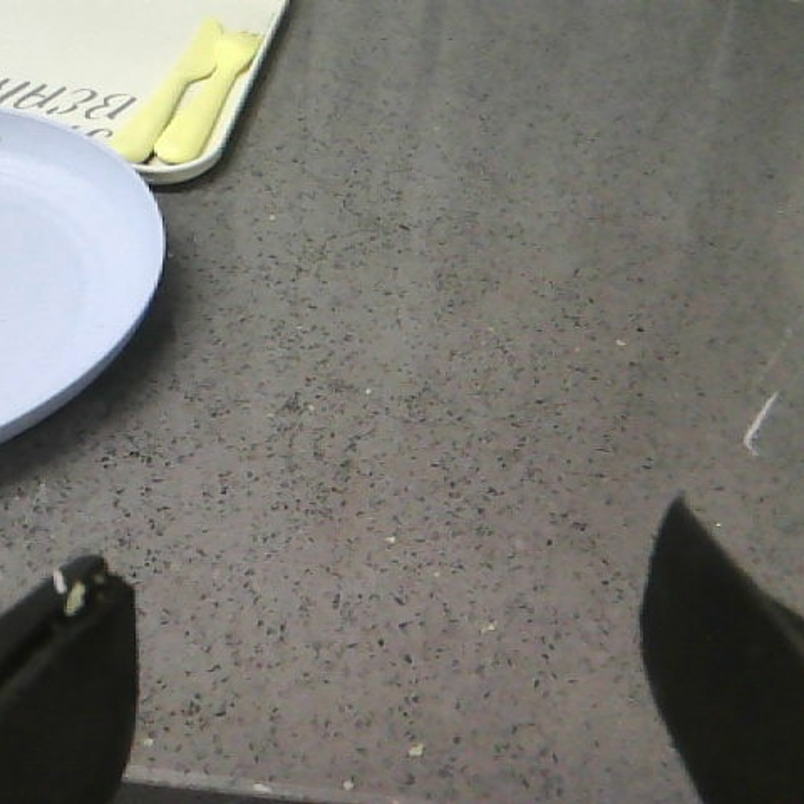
Forward distance along the gripper's axis, fingertips to the plate at [0, 238] (centimetres)?
Answer: 28.2 centimeters.
Side of the plate at [0, 238] with respect to the end effector: left or right?
Answer: Left.
